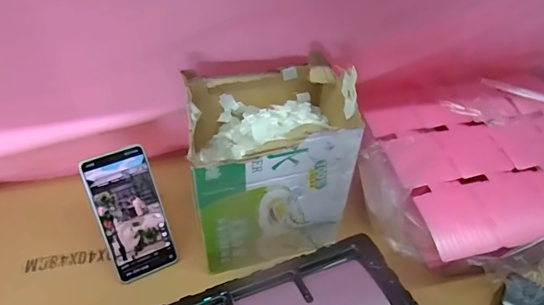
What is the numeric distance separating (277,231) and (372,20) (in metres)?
0.416

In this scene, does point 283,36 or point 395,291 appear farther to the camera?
point 283,36

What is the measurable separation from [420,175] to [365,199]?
82 mm

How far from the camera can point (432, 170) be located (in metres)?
0.589

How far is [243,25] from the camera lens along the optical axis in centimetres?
81.2

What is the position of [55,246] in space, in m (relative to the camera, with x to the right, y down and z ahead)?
(-0.302, 0.131, 0.607)

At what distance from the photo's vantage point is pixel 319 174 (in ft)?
1.636

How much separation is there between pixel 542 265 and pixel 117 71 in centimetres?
72.1

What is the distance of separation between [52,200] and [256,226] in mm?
350

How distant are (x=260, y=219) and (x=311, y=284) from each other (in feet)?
0.311

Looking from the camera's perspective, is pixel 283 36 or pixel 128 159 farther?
pixel 283 36

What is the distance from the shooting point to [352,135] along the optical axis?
0.465 m

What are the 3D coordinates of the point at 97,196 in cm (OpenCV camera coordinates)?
(-21.3, 5.4, 52.9)

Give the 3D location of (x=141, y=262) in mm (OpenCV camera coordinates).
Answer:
(-170, 143, 566)

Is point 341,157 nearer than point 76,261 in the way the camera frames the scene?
Yes

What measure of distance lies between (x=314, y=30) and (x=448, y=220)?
1.437 ft

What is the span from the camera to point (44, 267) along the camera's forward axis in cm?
57.8

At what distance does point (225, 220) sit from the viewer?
511 mm

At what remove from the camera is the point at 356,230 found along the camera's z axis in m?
0.618

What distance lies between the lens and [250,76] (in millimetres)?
543

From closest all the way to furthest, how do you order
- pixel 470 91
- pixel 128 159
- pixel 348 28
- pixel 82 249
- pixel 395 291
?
pixel 395 291, pixel 128 159, pixel 82 249, pixel 470 91, pixel 348 28

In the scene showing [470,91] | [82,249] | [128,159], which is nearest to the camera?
[128,159]

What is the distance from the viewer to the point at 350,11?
0.764 m
